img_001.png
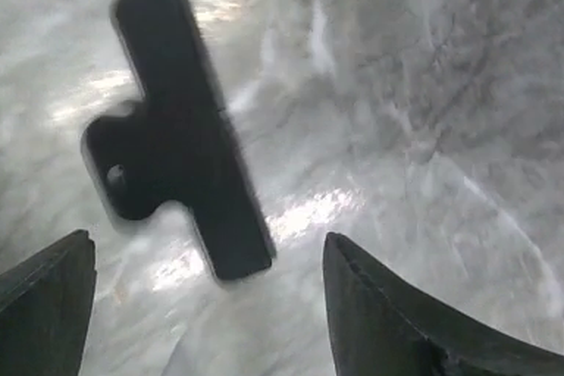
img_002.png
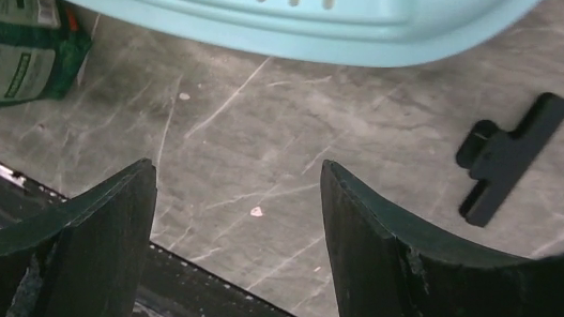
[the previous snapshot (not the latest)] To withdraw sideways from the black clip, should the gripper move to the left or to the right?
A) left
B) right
B) right
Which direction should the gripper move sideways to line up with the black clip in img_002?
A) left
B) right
B) right
